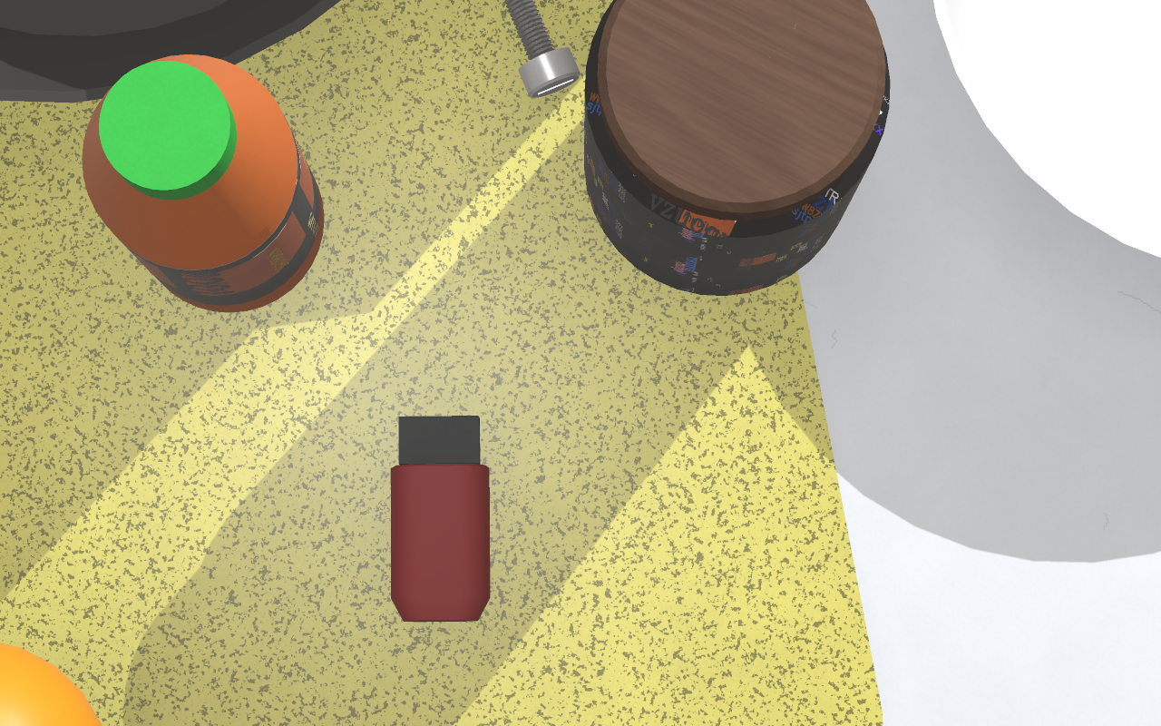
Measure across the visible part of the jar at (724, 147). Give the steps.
Real span ≈ 7.2 cm
Edges: (584, 147), (877, 147)
Span in the image = 877 − 584 = 293 px
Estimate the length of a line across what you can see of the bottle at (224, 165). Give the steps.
Real span ≈ 4.9 cm
Edges: (133, 253), (281, 111)
Span in the image = √((281 − 133)² + (253 − 111)²) = 205 px
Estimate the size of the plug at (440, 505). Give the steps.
Real span ≈ 5.4 cm
Edges: (440, 416), (440, 621)
Span in the image = 621 − 416 = 205 px
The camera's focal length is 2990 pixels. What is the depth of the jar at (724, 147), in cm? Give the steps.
Depth = focal length × real span / span in the image = 2990 × 7.2 / 293 = 73.5 cm
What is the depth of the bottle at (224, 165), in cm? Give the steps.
Depth = focal length × real span / span in the image = 2990 × 4.9 / 205 = 71.5 cm
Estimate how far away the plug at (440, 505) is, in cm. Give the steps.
Depth = focal length × real span / span in the image = 2990 × 5.4 / 205 = 78.8 cm
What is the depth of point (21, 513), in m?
0.801
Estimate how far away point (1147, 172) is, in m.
0.798
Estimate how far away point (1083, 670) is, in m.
0.797
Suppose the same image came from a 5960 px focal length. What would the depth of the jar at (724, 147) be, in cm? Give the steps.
Depth = focal length × real span / span in the image = 5960 × 7.2 / 293 = 146.5 cm
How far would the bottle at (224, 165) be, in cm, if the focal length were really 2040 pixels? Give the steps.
Depth = focal length × real span / span in the image = 2040 × 4.9 / 205 = 48.8 cm
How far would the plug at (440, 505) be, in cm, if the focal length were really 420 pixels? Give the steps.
Depth = focal length × real span / span in the image = 420 × 5.4 / 205 = 11.1 cm
